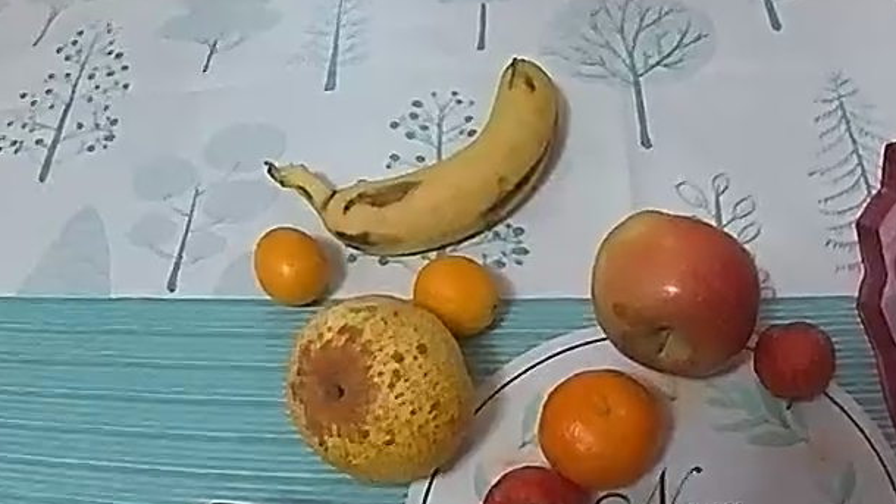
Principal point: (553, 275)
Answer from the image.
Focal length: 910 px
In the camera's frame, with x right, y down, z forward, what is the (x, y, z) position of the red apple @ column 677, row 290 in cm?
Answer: 4.6, 0.1, 33.3
